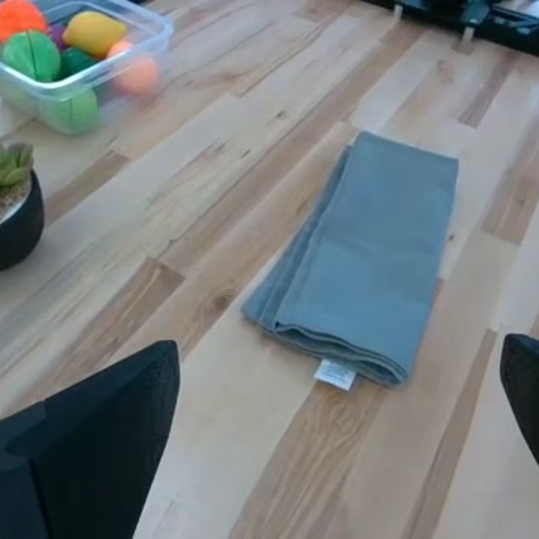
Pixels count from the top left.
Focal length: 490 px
[INFO] jaw tips to the grey cloth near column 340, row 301 forward along the gripper's pointing direction (mm): 232
[INFO] sideways move to the grey cloth (mm): 23 right
